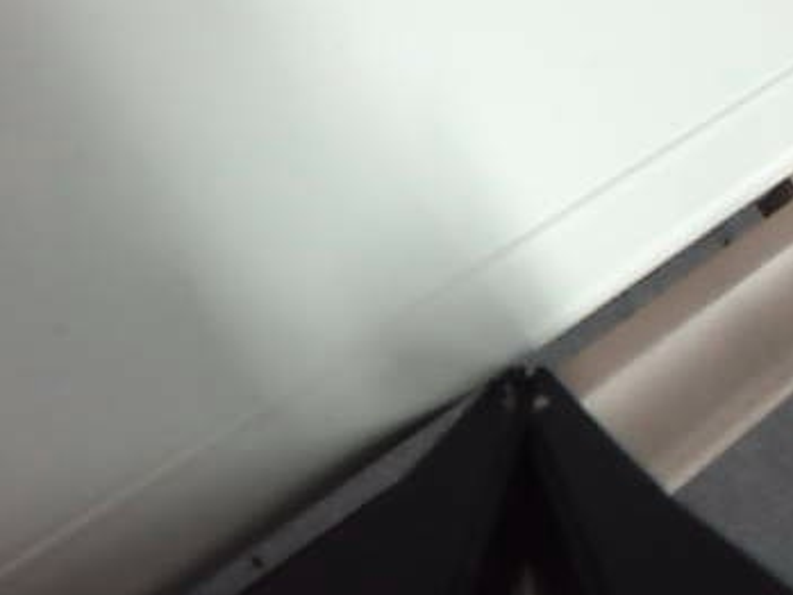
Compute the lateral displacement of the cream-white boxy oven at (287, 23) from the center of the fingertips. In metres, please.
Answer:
0.032 meters left
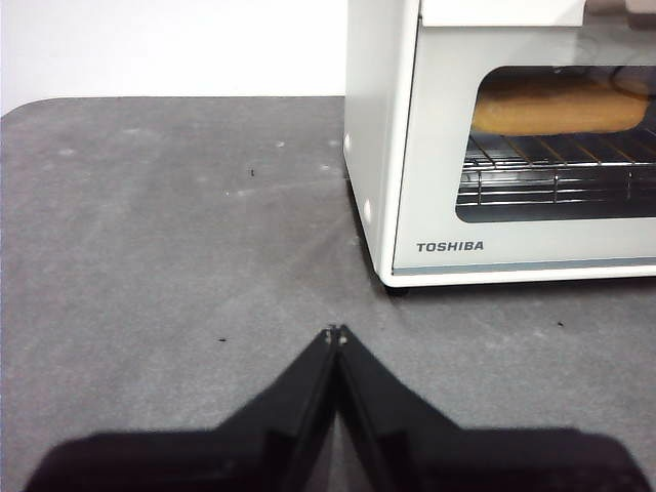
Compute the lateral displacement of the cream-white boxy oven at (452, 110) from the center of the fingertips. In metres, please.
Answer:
0.056 meters right
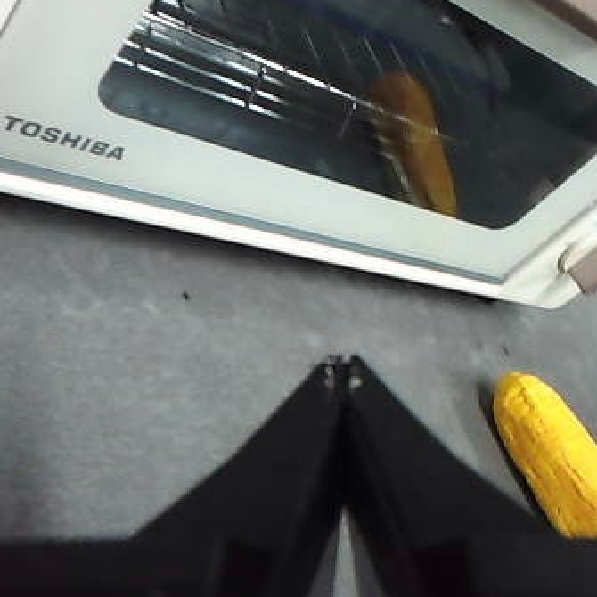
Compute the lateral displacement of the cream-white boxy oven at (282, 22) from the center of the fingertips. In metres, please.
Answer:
0.020 meters left
